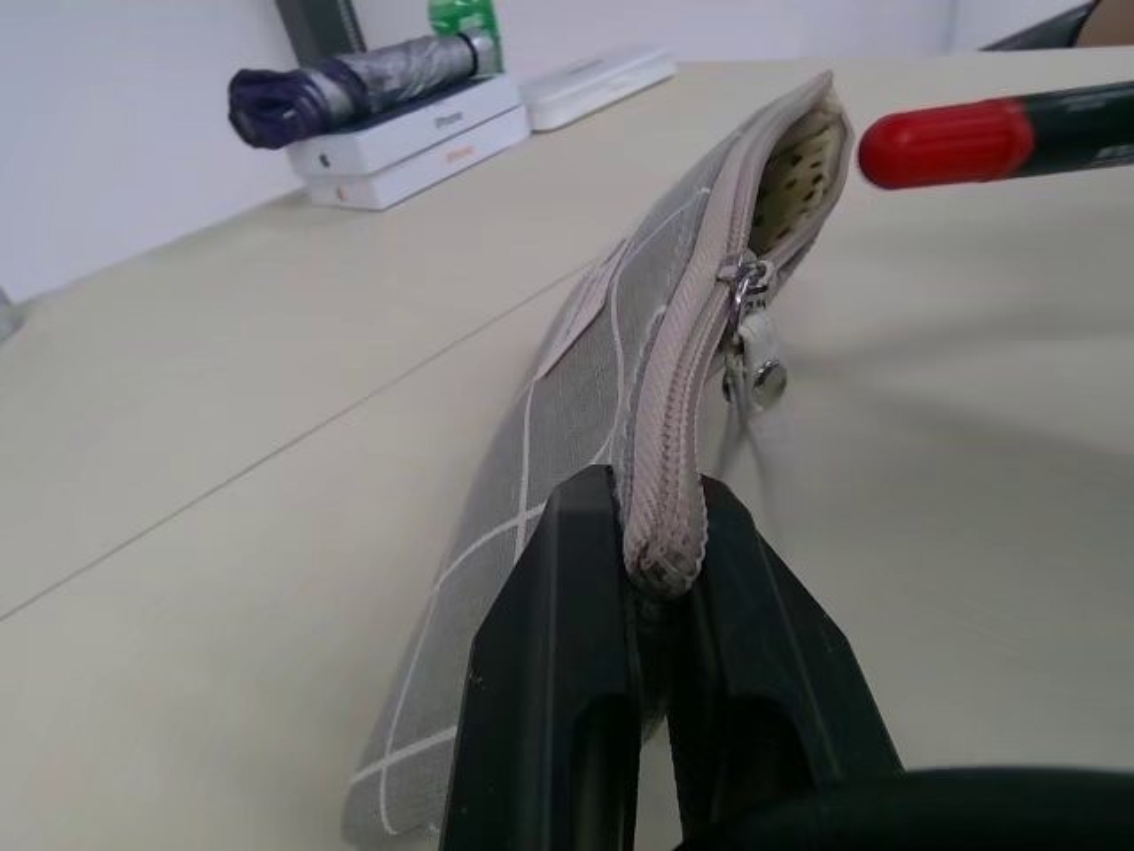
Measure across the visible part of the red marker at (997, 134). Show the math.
Actual size ≈ 1.7 cm
Edge pixels: (993, 100), (1003, 178)
Size in pixels = √((1003 − 993)² + (178 − 100)²) = 79 px
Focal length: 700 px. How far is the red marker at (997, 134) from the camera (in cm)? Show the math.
Depth = focal length × actual size ÷ size in pixels = 700 × 1.7 ÷ 79 = 15.1 cm
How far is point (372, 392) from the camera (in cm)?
28.2
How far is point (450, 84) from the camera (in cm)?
55.7
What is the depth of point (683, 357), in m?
0.083
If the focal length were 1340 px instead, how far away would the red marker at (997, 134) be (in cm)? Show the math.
Depth = focal length × actual size ÷ size in pixels = 1340 × 1.7 ÷ 79 = 28.8 cm
